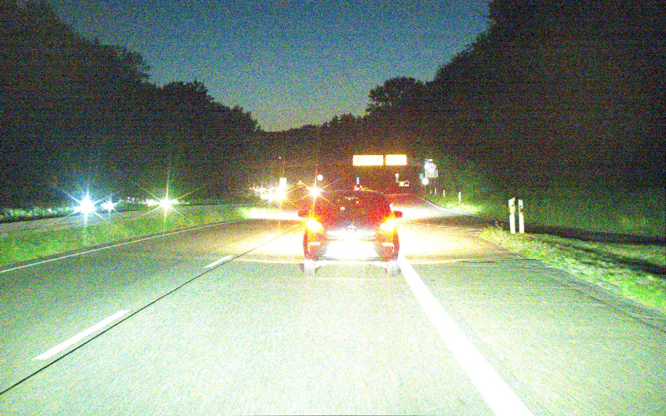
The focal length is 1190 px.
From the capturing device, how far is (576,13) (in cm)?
5498

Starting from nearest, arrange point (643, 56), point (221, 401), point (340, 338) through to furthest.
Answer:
point (221, 401) < point (340, 338) < point (643, 56)

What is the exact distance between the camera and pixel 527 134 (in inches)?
2424

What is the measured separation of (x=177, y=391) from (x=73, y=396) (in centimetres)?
76

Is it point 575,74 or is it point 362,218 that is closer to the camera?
point 362,218

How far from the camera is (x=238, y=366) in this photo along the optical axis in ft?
33.4

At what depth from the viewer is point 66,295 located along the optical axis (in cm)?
1679

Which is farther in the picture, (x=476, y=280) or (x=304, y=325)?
(x=476, y=280)

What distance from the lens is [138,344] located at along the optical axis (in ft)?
37.8

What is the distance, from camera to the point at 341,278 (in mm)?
20093

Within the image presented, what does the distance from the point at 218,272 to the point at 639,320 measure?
894cm

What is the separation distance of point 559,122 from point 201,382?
54.2 m

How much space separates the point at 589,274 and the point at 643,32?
24287mm

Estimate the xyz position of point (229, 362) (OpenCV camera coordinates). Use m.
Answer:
(-0.89, 1.37, 10.33)

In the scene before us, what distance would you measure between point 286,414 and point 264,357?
2.58 m

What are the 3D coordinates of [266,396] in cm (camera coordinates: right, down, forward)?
(-47, 141, 871)

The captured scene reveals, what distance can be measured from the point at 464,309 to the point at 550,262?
9832 mm

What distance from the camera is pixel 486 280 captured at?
19.8 metres

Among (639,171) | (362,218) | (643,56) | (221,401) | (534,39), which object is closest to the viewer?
(221,401)

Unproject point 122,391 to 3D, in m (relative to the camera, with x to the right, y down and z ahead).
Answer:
(-1.55, 1.39, 8.85)

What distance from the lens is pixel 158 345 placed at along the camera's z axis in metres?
11.4

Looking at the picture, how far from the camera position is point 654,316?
14729mm

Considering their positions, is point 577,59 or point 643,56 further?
point 577,59
